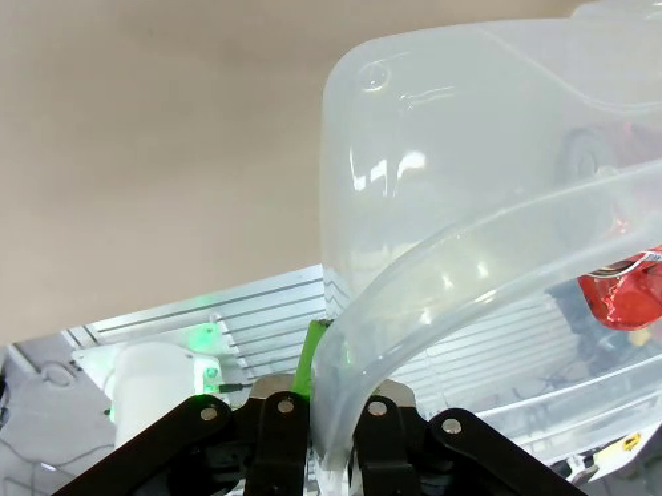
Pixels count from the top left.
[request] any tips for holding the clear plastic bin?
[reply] grip it firmly by the rim and keep it level so nothing inside slides out.
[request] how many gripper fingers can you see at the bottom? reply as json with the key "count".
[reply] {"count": 2}
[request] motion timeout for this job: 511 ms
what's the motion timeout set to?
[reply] it's set to 511 ms.
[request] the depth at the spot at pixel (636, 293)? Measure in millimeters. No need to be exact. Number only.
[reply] 238
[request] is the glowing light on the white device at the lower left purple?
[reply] no, that light is green.
